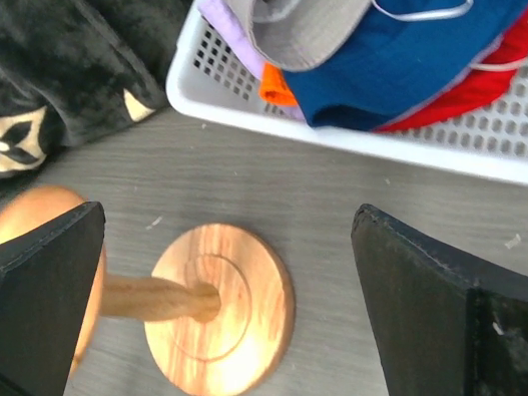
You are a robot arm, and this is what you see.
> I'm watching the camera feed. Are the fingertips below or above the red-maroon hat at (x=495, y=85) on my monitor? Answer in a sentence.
The fingertips appear below the red-maroon hat at (x=495, y=85) in the image.
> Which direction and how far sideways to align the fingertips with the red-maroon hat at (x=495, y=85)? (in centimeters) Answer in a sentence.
The left/right displacement of the red-maroon hat at (x=495, y=85) relative to the tool tip is 20.5cm right.
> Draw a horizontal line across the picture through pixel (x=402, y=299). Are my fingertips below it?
No.
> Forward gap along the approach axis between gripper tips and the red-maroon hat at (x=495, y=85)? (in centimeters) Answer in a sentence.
Along where the gripper points, the separation between its tips and the red-maroon hat at (x=495, y=85) is 17.3cm.
